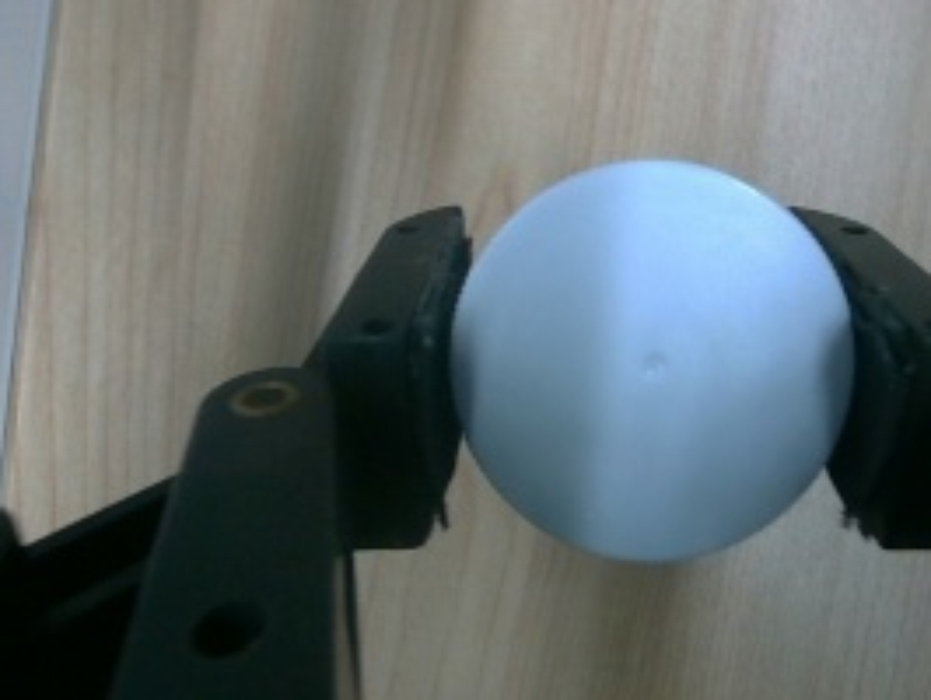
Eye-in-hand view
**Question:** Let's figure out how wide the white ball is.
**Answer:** 4.5 cm

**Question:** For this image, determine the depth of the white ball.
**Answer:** 8.3 cm

